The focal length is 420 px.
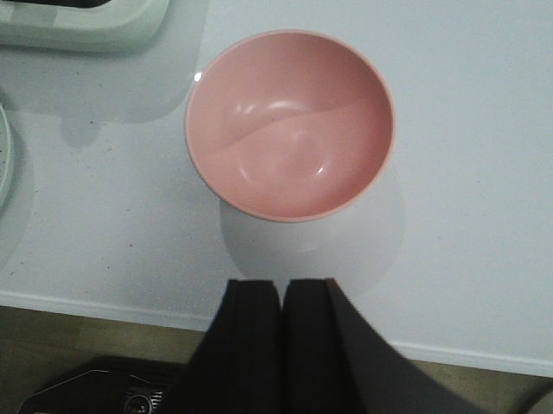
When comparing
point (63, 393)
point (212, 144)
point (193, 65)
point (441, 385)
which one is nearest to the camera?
point (441, 385)

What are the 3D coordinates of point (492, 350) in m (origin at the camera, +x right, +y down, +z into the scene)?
(0.145, 0.102, 0.285)

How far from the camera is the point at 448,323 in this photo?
290mm

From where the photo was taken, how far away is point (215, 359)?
80mm

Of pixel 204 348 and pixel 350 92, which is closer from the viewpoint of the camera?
pixel 204 348

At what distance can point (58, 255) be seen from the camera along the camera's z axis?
0.310 metres

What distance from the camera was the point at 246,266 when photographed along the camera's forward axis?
306mm

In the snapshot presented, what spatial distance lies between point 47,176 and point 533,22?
0.412 meters

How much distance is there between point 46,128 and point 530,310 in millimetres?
381

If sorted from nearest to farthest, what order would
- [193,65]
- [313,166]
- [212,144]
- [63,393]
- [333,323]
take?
[333,323] → [212,144] → [313,166] → [193,65] → [63,393]

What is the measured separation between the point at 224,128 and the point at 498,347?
23.9cm

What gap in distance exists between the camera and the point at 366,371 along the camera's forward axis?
0.242ft

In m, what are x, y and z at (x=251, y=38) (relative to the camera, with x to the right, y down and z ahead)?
(-0.015, -0.111, 0.298)

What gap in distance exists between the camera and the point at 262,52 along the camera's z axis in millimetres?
308

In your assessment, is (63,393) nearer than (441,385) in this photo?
No

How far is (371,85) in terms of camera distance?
0.298 m

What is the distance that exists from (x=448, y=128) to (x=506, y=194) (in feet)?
0.211

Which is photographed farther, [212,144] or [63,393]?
[63,393]

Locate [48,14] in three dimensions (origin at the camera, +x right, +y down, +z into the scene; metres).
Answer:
(-0.157, -0.128, 0.299)

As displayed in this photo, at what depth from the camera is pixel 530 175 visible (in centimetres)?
31.9

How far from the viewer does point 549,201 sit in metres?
0.313

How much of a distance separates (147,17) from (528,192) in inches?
12.00

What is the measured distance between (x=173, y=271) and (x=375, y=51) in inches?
9.42
